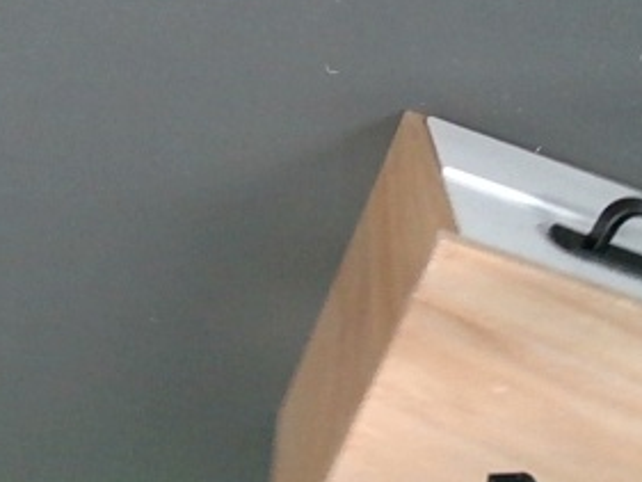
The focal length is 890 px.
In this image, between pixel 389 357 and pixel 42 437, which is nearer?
pixel 389 357

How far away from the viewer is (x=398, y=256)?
1.496ft

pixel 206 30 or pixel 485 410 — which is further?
pixel 206 30

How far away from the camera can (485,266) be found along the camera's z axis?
0.394 metres

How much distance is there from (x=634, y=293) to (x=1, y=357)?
1.508 feet

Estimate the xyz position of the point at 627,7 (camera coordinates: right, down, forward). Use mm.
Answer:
(191, -146, 551)

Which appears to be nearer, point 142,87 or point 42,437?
point 142,87

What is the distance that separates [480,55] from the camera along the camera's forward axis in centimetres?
56.4

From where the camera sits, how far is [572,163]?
0.591 metres

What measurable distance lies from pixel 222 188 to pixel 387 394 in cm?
23.1

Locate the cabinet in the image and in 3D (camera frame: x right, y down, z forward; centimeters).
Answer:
[622, 464], at (14.5, 10.8, 43.7)

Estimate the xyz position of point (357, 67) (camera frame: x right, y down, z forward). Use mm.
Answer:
(23, -112, 568)

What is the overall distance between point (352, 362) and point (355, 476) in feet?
0.200

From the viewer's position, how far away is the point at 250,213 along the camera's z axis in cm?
61.0

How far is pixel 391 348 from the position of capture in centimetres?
41.3

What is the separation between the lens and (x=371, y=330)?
457 millimetres

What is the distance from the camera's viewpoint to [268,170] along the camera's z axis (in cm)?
59.7

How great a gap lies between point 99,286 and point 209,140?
0.138 meters
